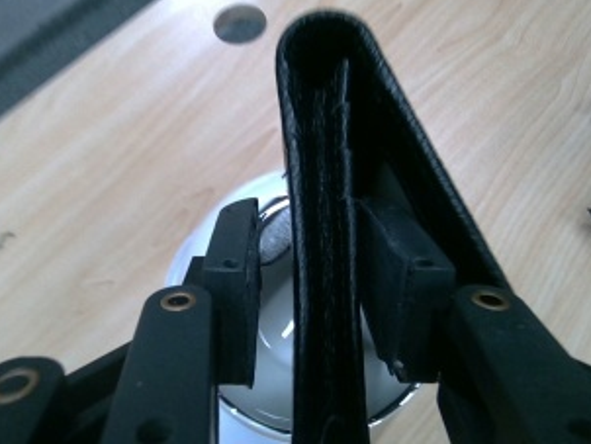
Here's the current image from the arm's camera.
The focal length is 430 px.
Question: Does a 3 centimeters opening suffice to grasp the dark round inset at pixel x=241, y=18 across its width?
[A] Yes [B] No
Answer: B

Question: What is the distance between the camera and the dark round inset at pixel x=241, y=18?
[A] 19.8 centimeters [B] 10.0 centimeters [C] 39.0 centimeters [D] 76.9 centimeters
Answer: C

